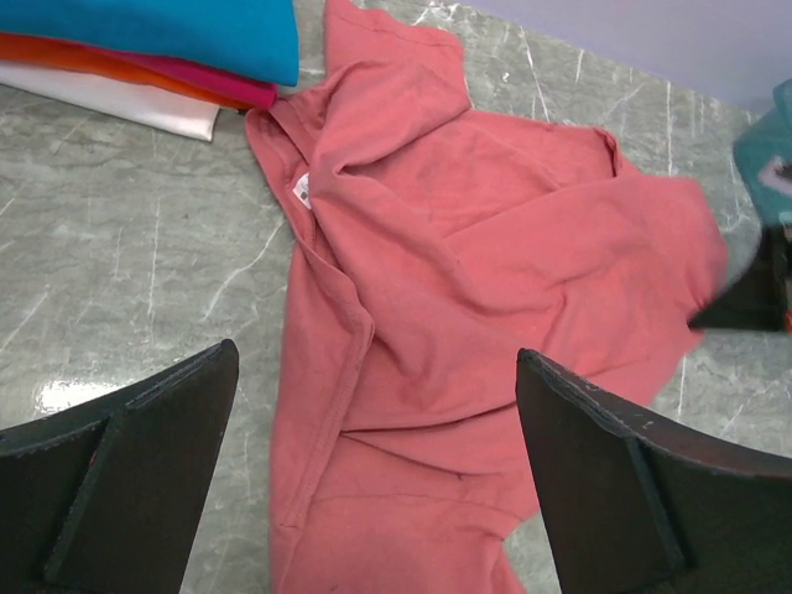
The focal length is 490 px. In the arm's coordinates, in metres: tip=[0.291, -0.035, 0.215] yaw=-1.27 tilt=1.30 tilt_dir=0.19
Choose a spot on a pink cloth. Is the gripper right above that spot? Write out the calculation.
Pink cloth: pixel (468, 235)
Going straight down, the gripper lands at: (274, 433)
Error right in the image ≈ 0.151 m
Error up in the image ≈ 0.182 m
Image right, in the arm's axes = (cos(yaw), sin(yaw)) = (cos(-1.27), sin(-1.27)) = (0.296, -0.955)
Image up, in the arm's axes = (-sin(yaw), cos(yaw)) = (0.955, 0.296)
Move = error right · image right + error up · image up = 0.151 · (0.296, -0.955) + 0.182 · (0.955, 0.296) = (0.219, -0.090) m
Target = tip + move = (0.291, -0.035) + (0.219, -0.090) = (0.510, -0.125) m
Length of the move = √(0.219² + (-0.090)²) = 0.237 m
Lined up (within 0.02 m)? 0.237 ≥ 0.02, so no
